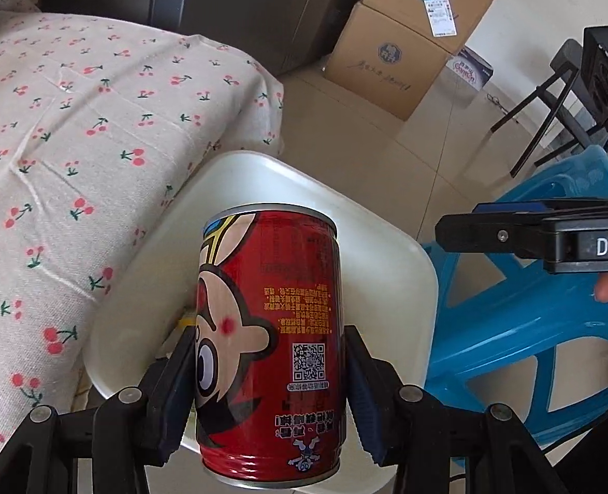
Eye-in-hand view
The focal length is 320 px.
red cartoon can (x, y): [270, 343]
the white bin located at [391, 235] compared to point [96, 336], nearer: point [96, 336]
